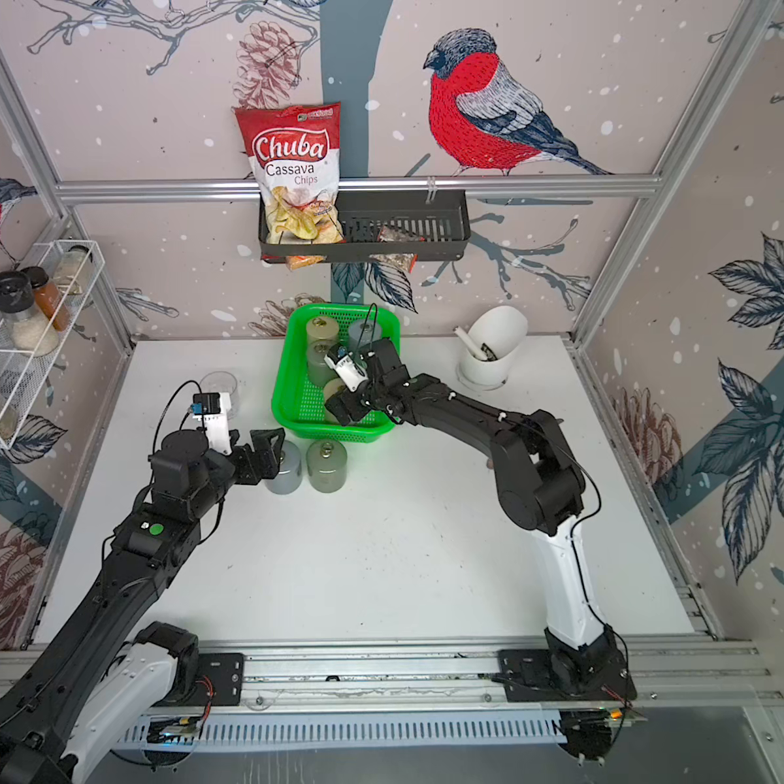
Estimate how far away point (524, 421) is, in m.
0.605
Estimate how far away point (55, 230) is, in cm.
94.2
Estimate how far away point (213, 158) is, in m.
0.913
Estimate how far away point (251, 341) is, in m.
1.246
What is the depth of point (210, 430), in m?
0.677
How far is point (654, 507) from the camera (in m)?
0.981
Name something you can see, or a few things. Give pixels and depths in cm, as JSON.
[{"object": "white utensil holder cup", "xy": [499, 331], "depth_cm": 106.9}, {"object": "black lid spice jar", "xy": [10, 292], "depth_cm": 69.1}, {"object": "orange spice bottle", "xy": [48, 299], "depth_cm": 76.4}, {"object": "white wire spice rack", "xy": [18, 333], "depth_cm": 74.6}, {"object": "red cassava chips bag", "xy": [298, 160], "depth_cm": 83.1}, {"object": "small snack packet in basket", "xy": [387, 232], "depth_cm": 93.3}]
